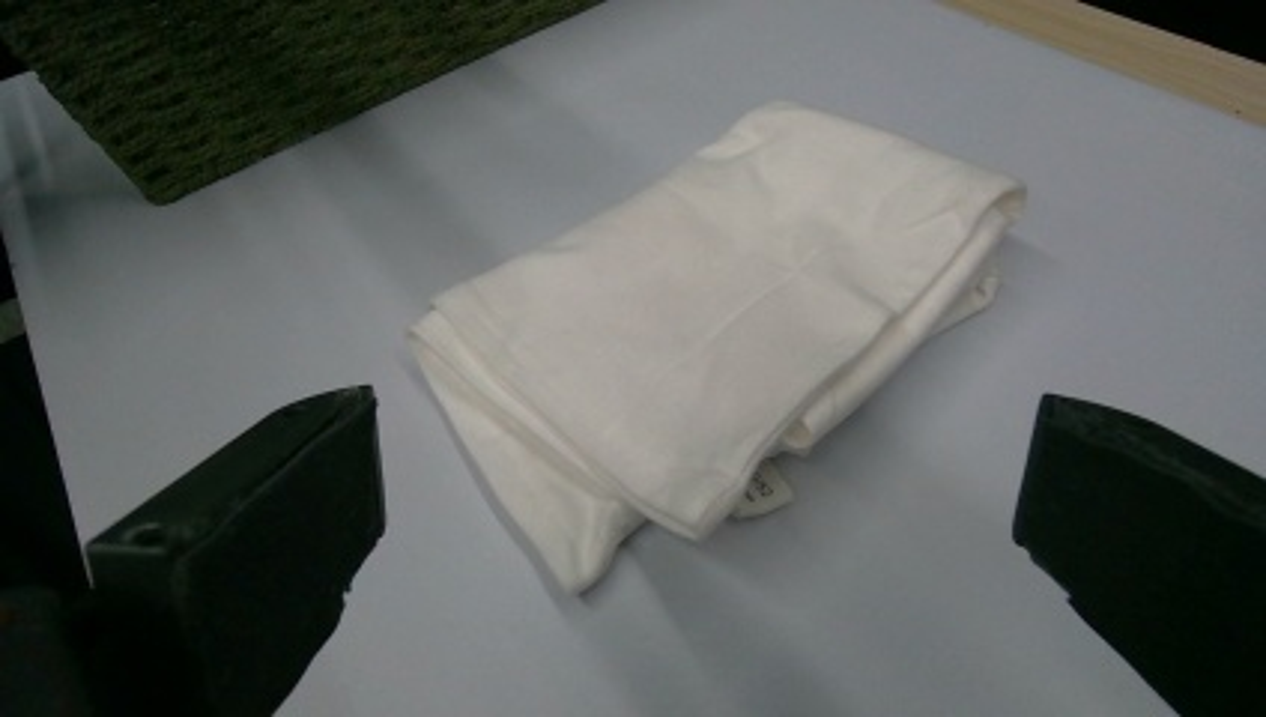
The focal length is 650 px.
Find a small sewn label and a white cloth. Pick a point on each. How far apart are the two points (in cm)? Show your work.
Small sewn label: pixel (765, 494), depth: about 21.7 cm
White cloth: pixel (661, 351), depth: about 22.9 cm
Offset across the image: about 5.9 cm
Depth offset = 22.9 - 21.7 = 1.2 cm
Distance = sqrt(offset across the image^2 + depth offset^2) = sqrt(5.9^2 + 1.2^2) = 6.0 cm
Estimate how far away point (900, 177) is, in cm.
25.1
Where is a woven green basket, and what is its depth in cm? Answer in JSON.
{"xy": [198, 82], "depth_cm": 31.6}
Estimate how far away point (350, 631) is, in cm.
20.5
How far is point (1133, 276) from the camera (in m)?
0.259
